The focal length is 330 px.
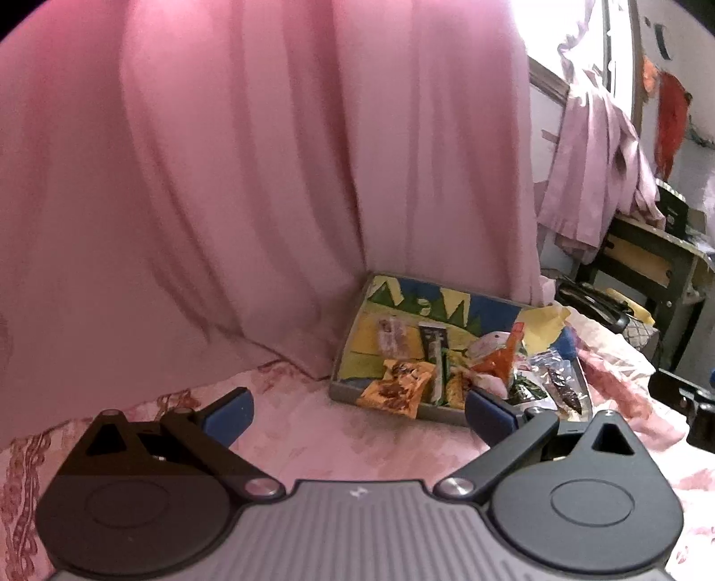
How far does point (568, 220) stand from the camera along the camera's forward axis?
685 millimetres

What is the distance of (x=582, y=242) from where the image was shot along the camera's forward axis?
65.8 cm

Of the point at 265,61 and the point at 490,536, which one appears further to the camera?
the point at 265,61

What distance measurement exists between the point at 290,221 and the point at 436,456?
0.340 m

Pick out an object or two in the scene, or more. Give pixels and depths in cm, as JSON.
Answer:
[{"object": "orange packet", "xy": [398, 389], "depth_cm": 35.8}, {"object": "pink curtain", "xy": [223, 179], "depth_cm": 33.2}, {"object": "dark strip packet", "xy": [436, 353], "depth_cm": 42.2}, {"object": "pink floral bedspread", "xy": [312, 429], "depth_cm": 33.5}, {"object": "grey tray", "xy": [343, 393], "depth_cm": 37.8}]

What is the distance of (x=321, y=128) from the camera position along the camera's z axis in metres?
0.408

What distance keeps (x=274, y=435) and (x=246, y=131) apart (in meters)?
0.339

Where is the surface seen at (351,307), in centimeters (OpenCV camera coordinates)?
(-1.4, -0.5, 54.1)

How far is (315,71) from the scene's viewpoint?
0.363 m

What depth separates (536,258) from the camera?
0.512 meters

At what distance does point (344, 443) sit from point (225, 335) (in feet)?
0.732

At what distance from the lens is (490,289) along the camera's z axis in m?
0.557

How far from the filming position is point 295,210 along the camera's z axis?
1.401 ft

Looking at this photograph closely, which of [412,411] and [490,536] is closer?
[490,536]

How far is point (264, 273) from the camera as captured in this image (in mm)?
424

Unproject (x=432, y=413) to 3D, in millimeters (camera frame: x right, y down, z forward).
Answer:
(82, 117, 360)

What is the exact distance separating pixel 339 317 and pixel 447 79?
43.1 centimetres

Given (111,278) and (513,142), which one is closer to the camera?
(111,278)
